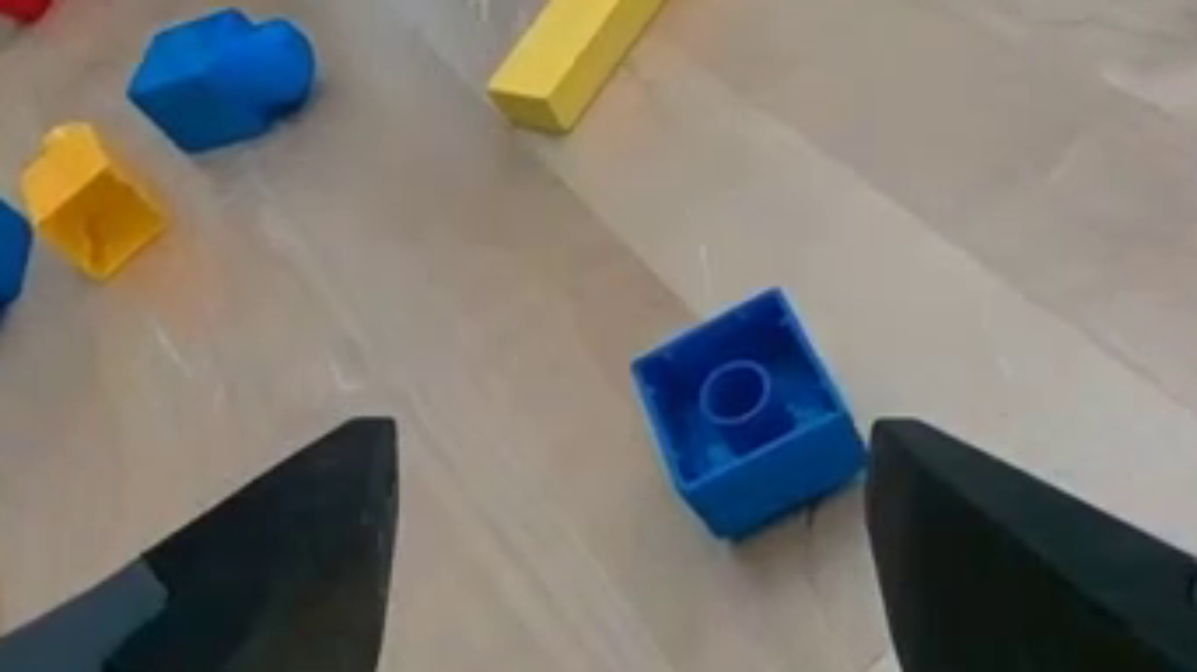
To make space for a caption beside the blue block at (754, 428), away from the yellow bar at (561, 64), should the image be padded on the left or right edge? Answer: Right.
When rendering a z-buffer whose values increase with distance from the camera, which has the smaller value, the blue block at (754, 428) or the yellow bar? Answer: The blue block.
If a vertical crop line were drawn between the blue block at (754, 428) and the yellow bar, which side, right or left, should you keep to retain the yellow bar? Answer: Left.
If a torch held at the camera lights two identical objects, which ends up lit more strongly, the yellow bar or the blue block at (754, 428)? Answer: The blue block.
